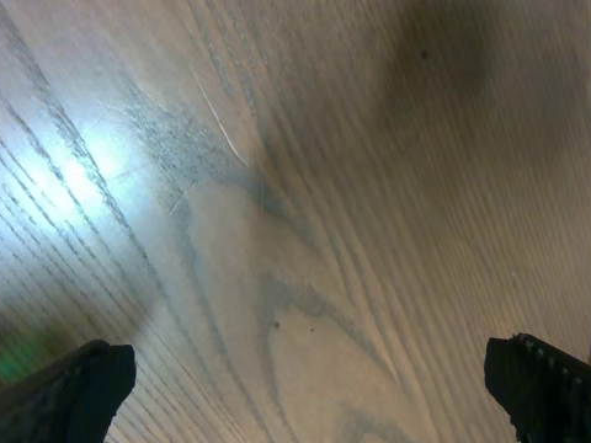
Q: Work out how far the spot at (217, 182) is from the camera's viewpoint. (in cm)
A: About 20.2 centimetres.
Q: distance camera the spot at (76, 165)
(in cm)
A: It's roughly 19.0 centimetres from the lens.
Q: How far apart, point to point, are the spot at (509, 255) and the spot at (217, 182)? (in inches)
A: It comes to 7.0 inches.
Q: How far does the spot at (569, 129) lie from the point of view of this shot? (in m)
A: 0.225 metres or so.
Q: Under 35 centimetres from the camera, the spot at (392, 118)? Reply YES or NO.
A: YES.
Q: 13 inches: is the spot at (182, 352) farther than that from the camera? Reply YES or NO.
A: NO.
